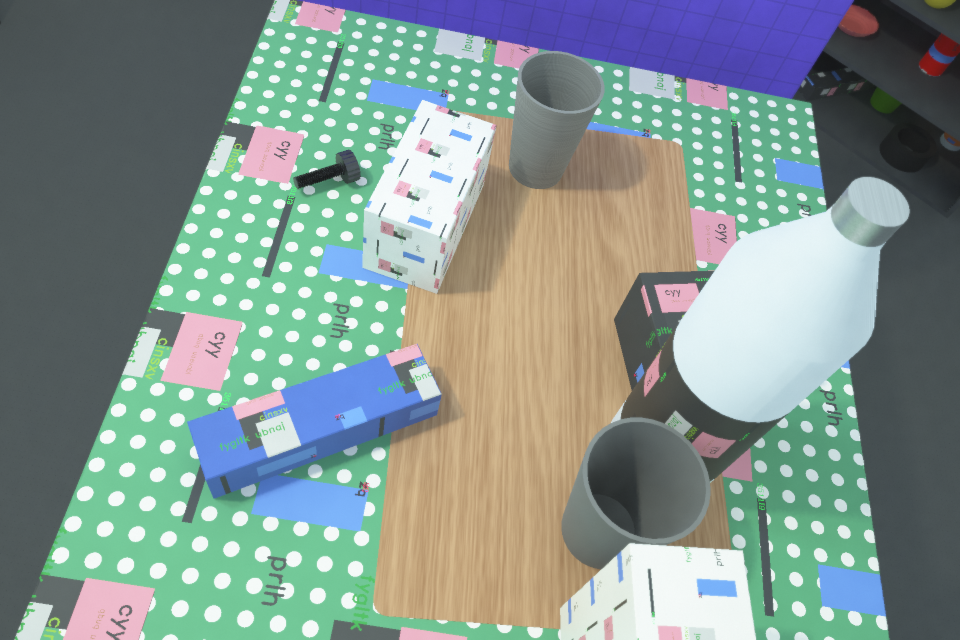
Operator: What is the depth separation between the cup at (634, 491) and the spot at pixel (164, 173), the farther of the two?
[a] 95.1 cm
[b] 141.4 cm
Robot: [a]
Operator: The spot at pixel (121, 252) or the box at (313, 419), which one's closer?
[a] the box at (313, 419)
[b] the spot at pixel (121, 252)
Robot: [a]
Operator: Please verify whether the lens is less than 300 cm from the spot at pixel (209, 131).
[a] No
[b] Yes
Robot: [b]
